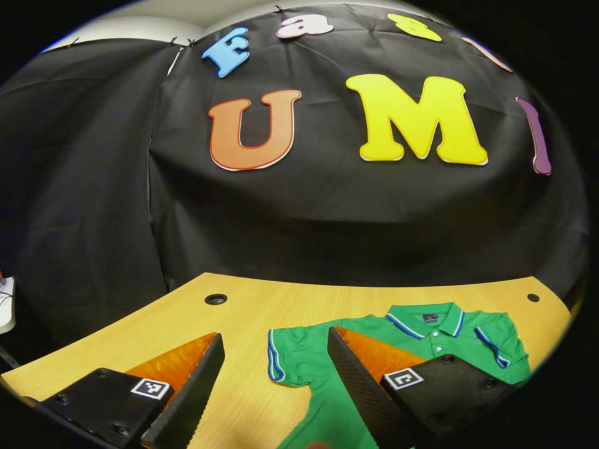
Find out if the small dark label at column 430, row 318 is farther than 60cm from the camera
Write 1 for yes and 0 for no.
0
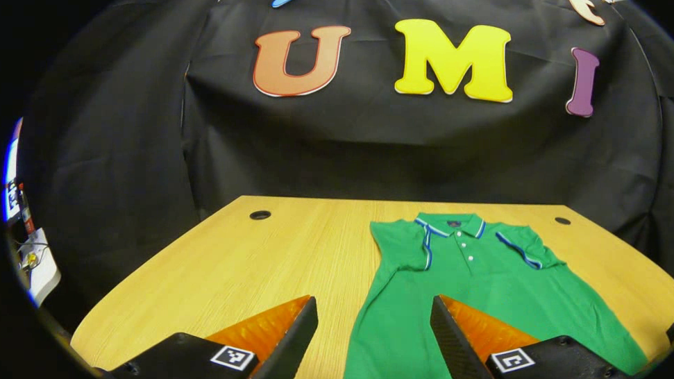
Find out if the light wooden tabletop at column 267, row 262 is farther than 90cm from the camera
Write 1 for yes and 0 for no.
0
